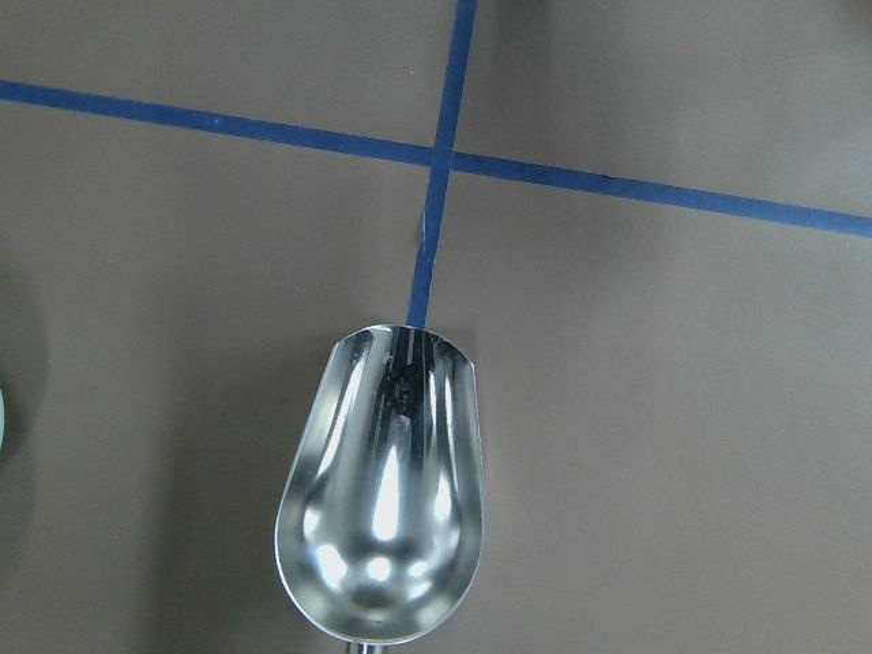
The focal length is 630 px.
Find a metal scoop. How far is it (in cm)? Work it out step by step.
Pixel: (379, 511)
Opposite edges: (285, 489), (481, 489)
Size in pixels = 481 - 285 = 196 px
Actual size ≈ 9.5 cm
Distance from the camera = focal length * actual size / size in pixels = 630 * 9.5 / 196 = 30.5 cm
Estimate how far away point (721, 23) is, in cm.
32.7
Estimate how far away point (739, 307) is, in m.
0.33
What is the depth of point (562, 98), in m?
0.33
